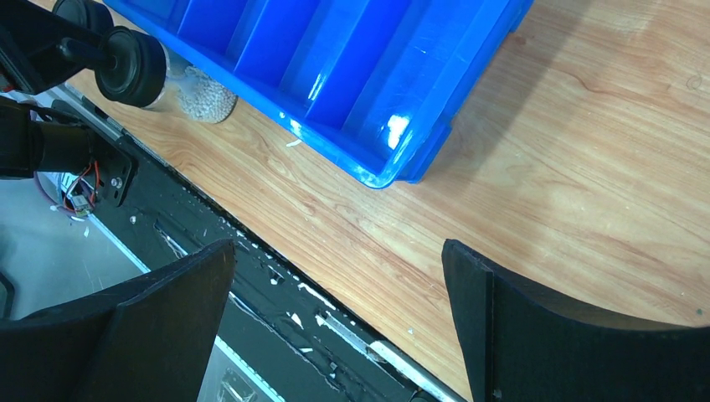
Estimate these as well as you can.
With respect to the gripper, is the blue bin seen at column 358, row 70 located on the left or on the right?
right

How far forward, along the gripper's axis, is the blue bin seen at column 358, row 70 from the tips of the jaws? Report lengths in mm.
roughly 196 mm

